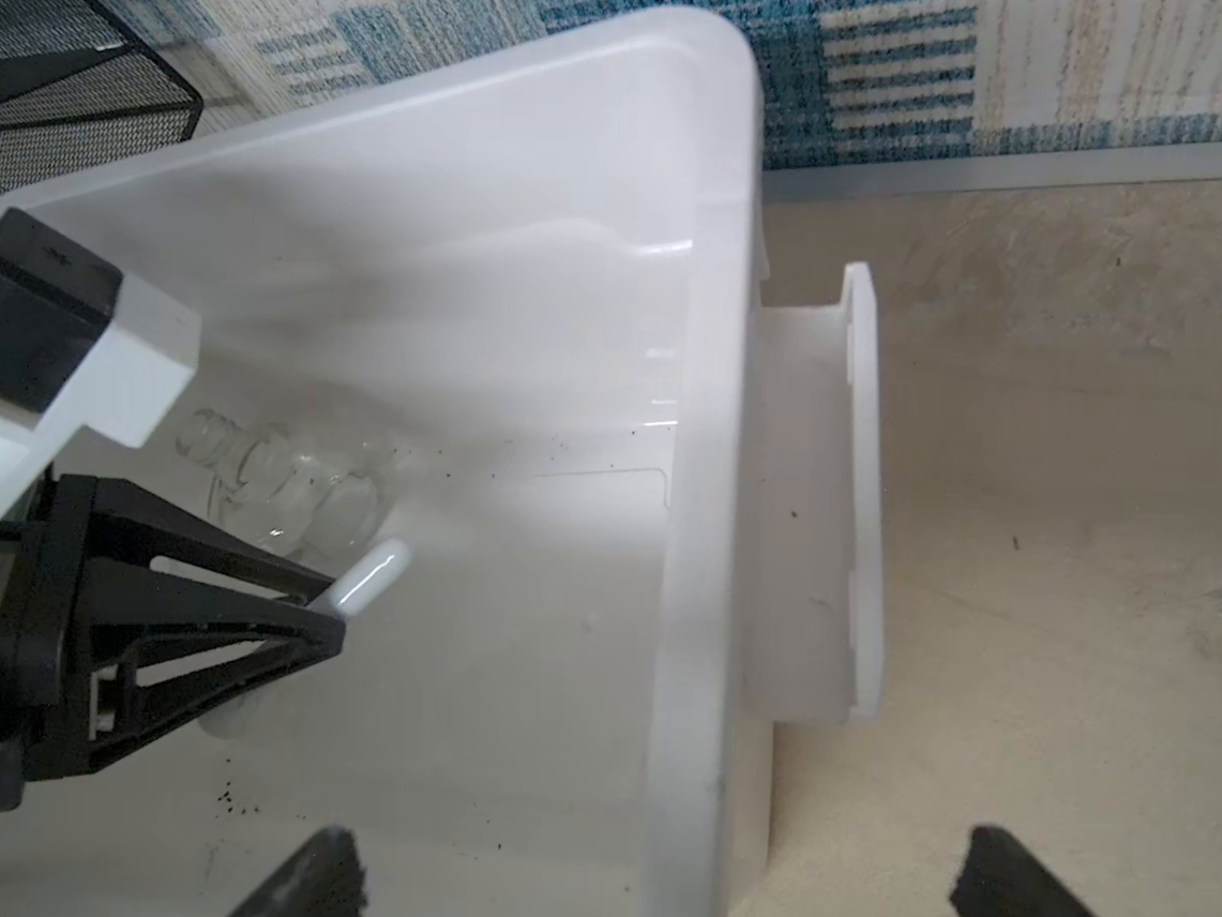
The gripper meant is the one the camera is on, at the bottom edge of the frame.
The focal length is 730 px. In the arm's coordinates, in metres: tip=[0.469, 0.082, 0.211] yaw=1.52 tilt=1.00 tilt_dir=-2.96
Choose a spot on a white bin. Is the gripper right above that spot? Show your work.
White bin: at (474, 245)
Spot straight below the gripper: (697, 880)
Offset right in the image: about -0.088 m
Offset up in the image: about 0.186 m
Image right, in the arm's axes = (cos(yaw), sin(yaw)) = (cos(1.52), sin(1.52)) = (0.051, 0.999)
Image up, in the arm's axes = (-sin(yaw), cos(yaw)) = (-0.999, 0.051)
Move = offset right * image right + offset up * image up = -0.088 * (0.051, 0.999) + 0.186 * (-0.999, 0.051) = (-0.190, -0.078) m
Target = tip + move = (0.469, 0.082) + (-0.190, -0.078) = (0.279, 0.004) m
Distance to move = sqrt((-0.190)^2 + (-0.078)^2) = 0.205 m
Lined up (within 0.02 m)? 0.205 >= 0.02, so no
